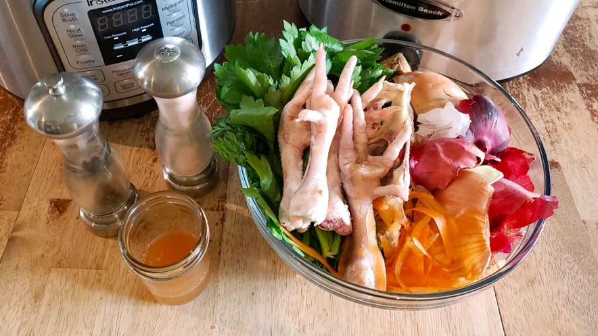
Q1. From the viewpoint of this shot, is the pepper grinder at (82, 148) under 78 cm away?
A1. Yes.

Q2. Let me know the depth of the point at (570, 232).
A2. 63.8 cm.

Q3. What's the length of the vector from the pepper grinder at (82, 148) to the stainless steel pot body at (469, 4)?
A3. 35.9 cm.

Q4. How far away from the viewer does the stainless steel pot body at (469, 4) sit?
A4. 63.7 cm.

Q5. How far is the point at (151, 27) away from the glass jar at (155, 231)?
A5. 17.8 cm.

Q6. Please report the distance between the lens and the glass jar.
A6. 60.8 cm.

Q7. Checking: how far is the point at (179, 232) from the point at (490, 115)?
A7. 27.6 cm.

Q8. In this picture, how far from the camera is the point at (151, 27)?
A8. 62.9 cm.

